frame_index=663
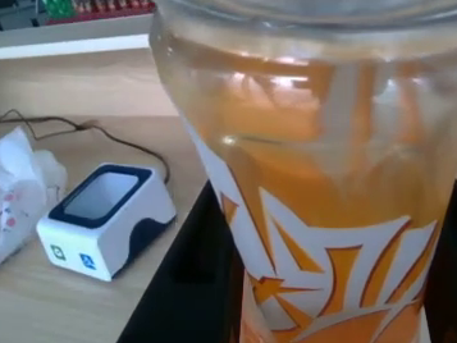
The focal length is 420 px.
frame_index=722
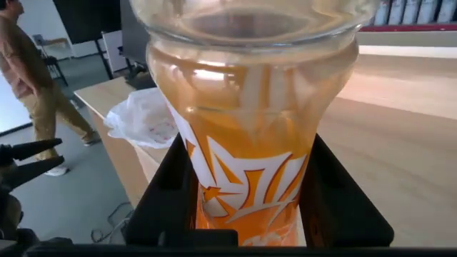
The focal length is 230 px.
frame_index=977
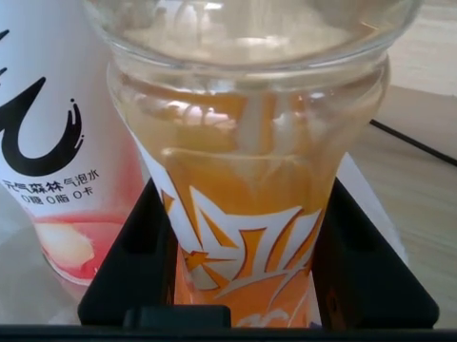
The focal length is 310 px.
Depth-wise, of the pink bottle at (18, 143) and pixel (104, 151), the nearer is the pink bottle at (18, 143).
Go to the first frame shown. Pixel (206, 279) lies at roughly 8 cm from the camera.
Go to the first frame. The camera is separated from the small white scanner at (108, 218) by 43 cm.
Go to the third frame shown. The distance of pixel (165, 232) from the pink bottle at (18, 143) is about 5 cm.
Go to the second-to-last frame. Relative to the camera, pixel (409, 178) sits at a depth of 37 cm.
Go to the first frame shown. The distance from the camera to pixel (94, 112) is 87 cm.
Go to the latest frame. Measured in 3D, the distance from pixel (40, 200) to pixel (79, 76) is 5 cm.
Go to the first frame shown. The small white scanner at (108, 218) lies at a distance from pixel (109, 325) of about 10 cm.
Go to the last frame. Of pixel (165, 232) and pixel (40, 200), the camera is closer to pixel (165, 232).
